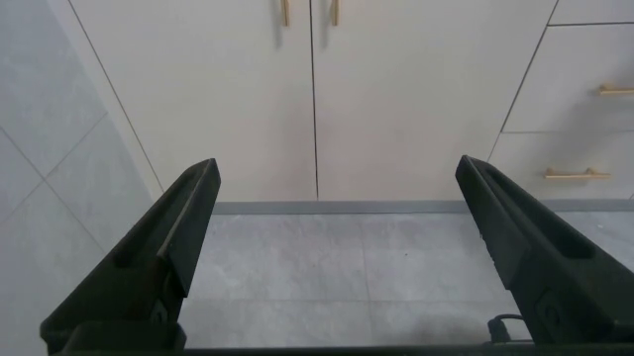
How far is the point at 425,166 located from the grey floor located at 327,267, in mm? approximately 365 mm
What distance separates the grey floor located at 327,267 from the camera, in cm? approximately 86.1 cm
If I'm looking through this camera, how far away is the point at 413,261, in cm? approximately 85.6 cm
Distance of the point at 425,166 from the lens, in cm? approximately 77.3 cm
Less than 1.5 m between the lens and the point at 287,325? yes
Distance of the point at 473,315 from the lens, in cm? approximately 74.9 cm
